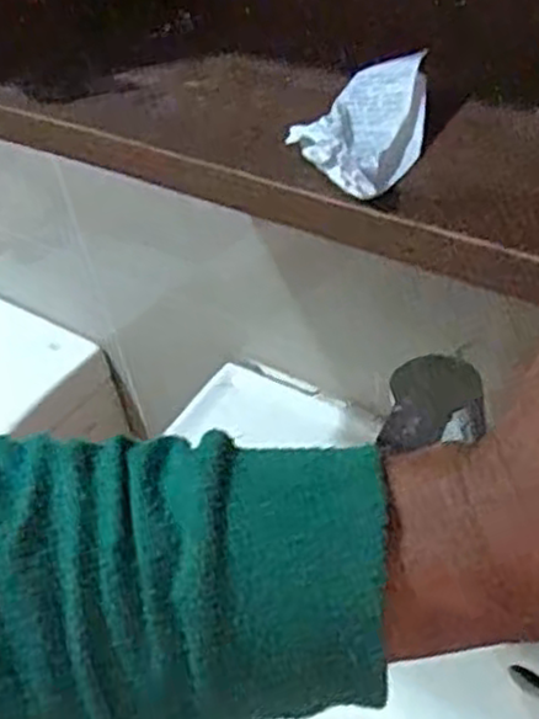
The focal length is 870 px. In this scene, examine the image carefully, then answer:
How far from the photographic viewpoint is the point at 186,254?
984 millimetres

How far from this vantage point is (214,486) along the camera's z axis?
0.255 metres

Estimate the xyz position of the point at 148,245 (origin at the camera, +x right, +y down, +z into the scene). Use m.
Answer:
(-0.134, -0.129, 0.980)

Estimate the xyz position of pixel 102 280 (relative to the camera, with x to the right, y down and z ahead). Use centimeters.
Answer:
(-18.4, -9.1, 98.5)

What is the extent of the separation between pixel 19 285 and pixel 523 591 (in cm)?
81.8

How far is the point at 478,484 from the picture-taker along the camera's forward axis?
0.246 m

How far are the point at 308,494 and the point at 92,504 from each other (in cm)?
5.9

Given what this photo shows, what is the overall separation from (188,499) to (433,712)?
43.8cm

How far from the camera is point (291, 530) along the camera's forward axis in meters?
0.249

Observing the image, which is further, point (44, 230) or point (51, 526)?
point (44, 230)

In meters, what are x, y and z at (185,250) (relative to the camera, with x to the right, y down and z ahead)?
(-0.094, -0.124, 0.983)

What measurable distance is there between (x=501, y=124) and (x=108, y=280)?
27.89 inches

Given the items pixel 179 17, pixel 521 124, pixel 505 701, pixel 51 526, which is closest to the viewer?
pixel 51 526

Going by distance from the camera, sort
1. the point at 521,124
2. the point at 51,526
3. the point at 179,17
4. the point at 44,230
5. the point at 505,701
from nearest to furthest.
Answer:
1. the point at 51,526
2. the point at 521,124
3. the point at 179,17
4. the point at 505,701
5. the point at 44,230

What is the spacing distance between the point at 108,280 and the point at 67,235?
67 millimetres

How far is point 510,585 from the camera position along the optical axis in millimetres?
239

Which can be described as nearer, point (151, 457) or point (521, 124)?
point (151, 457)

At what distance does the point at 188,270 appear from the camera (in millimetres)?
986

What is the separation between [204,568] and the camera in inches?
9.58

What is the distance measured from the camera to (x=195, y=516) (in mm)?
250

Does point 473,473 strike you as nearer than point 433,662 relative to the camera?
Yes

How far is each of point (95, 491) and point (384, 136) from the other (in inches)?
6.77

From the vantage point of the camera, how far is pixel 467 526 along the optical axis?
0.241 metres
